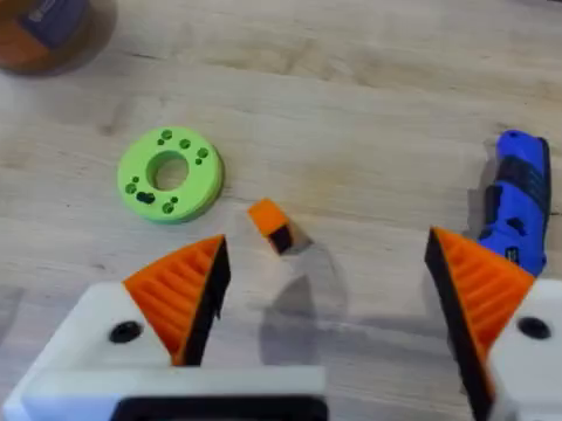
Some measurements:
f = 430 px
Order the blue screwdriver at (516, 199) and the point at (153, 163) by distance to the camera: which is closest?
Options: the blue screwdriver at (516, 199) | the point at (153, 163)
the blue screwdriver at (516, 199)
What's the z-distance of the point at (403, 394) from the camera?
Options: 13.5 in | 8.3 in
13.5 in
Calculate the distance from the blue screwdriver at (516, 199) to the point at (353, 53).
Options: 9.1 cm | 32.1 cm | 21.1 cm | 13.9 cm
21.1 cm
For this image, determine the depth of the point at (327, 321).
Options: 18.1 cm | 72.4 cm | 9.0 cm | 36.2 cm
36.2 cm
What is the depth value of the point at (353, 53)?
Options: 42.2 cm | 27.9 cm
42.2 cm
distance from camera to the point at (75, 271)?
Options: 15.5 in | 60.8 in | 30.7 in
15.5 in
